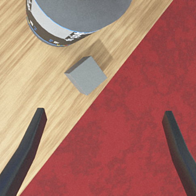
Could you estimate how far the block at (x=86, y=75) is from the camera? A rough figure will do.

8 in.

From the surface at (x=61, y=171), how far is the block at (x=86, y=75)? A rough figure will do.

38 in.

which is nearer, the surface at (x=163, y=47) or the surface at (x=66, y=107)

The surface at (x=66, y=107).

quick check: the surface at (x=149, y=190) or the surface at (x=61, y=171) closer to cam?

The surface at (x=61, y=171).

